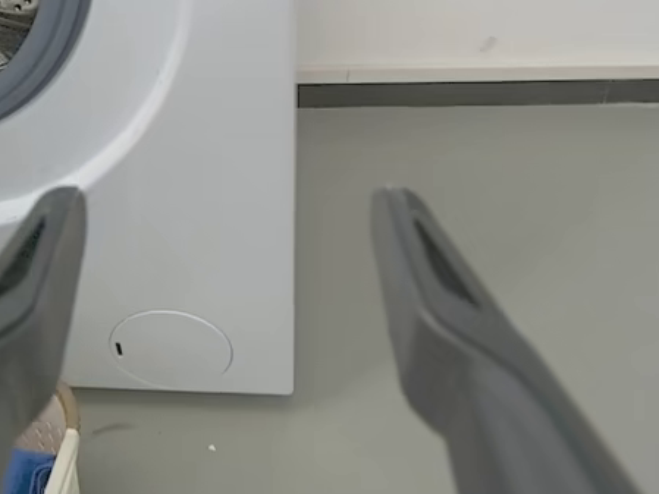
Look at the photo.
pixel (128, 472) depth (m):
0.668
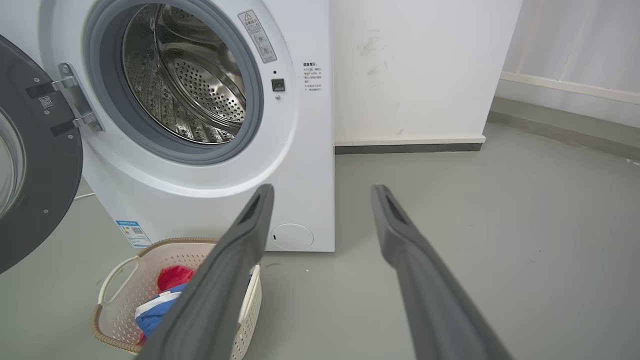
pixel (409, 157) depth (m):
1.107
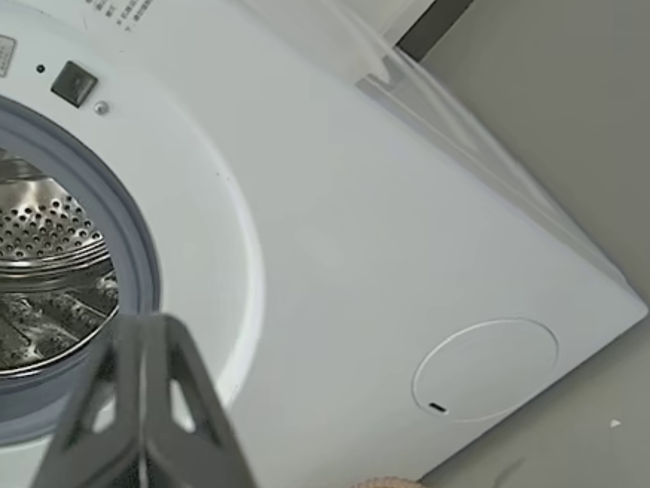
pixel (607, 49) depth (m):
0.848
